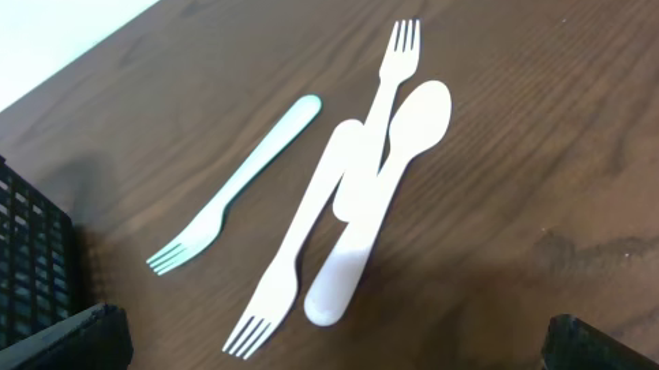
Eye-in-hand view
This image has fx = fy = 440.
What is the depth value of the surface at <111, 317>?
~9.3 centimeters
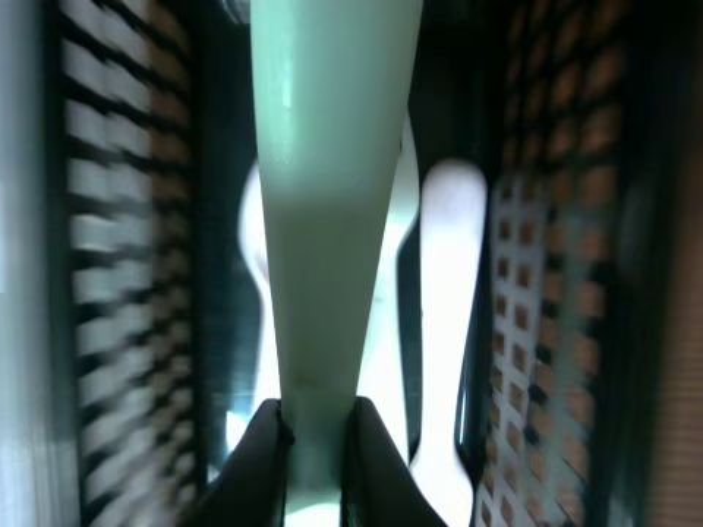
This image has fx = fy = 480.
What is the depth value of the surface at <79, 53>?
~9.9 centimeters
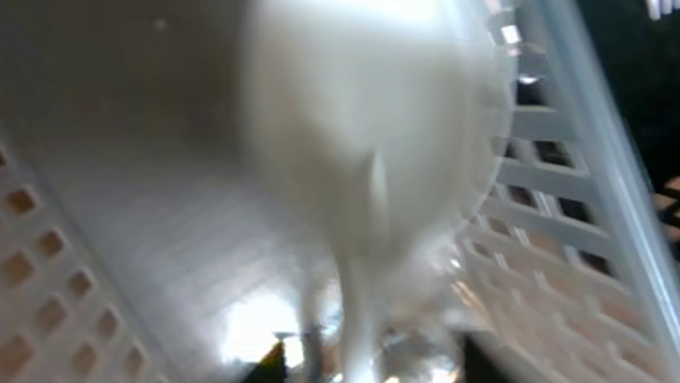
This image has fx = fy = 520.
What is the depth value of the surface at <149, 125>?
~15.6 centimeters
